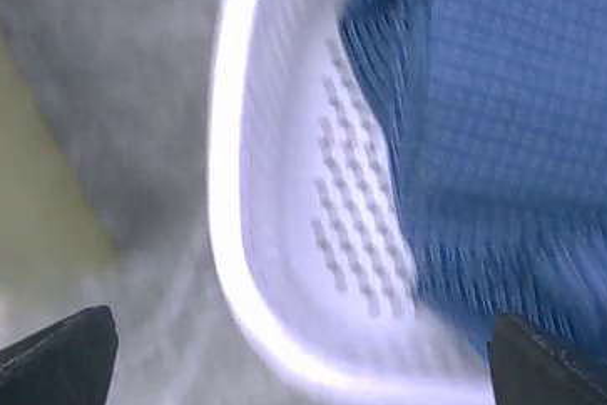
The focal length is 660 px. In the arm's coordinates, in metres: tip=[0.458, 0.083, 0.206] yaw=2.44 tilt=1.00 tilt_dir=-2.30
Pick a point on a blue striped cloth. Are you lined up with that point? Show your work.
Blue striped cloth: at (606, 104)
Going straight down, the gripper lands at: (299, 325)
Gap right in the image ≈ 0.139 m
Gap up in the image ≈ 0.100 m
Image right, in the arm's axes = (cos(yaw), sin(yaw)) = (cos(2.44), sin(2.44)) = (-0.764, 0.645)
Image up, in the arm's axes = (-sin(yaw), cos(yaw)) = (-0.645, -0.764)
Move = gap right · image right + gap up · image up = 0.139 · (-0.764, 0.645) + 0.100 · (-0.645, -0.764) = (-0.171, 0.013) m
Target = tip + move = (0.458, 0.083) + (-0.171, 0.013) = (0.287, 0.096) m
Length of the move = √((-0.171)² + 0.013²) = 0.171 m
Lined up (within 0.02 m)? 0.171 ≥ 0.02, so no
